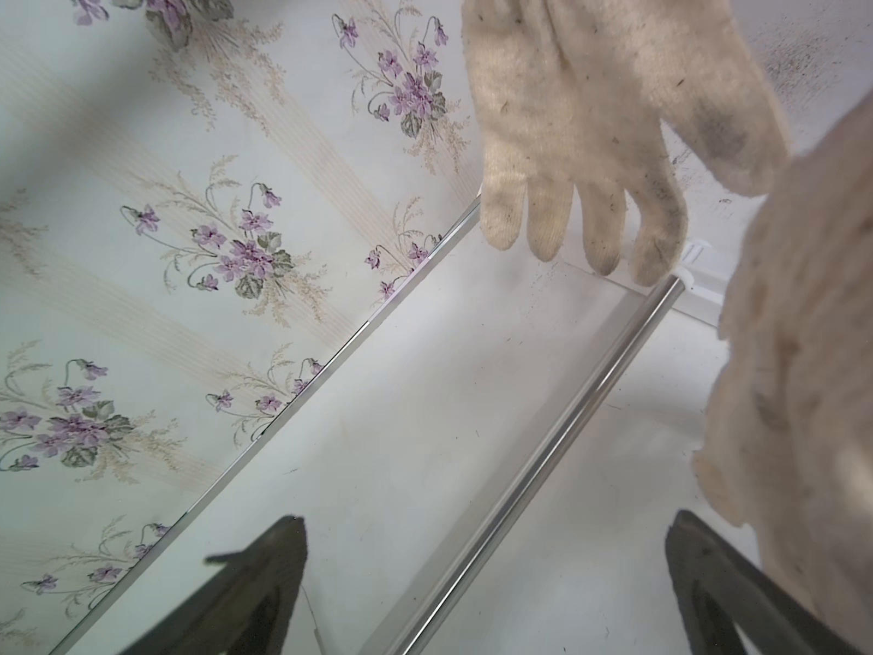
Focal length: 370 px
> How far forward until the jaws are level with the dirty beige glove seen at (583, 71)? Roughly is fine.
5in
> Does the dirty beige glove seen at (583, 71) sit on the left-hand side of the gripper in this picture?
no
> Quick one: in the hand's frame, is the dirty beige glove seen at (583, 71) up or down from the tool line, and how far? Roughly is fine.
up: 4in
